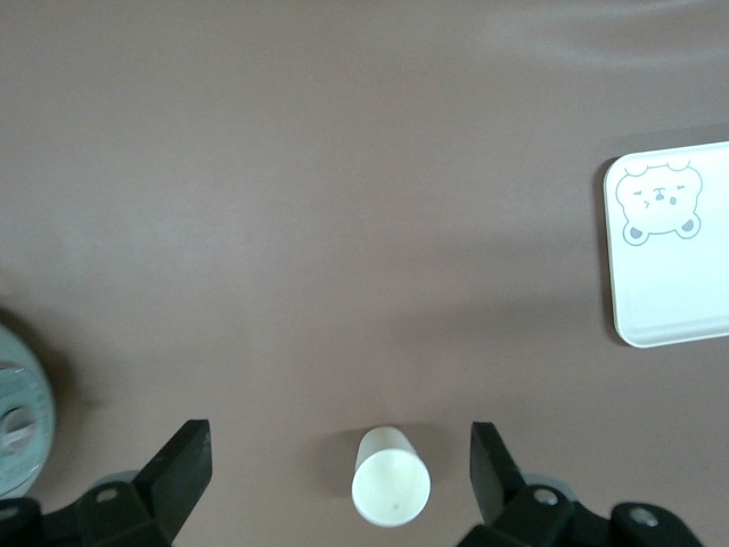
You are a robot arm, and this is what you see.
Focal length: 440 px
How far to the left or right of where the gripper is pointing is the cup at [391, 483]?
right by 33 mm
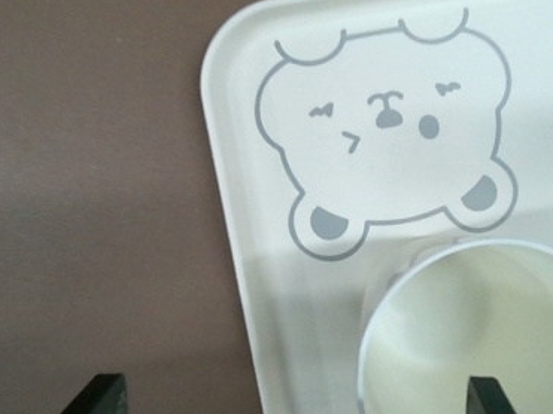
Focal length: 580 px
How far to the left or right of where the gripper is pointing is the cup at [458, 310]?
right by 61 mm
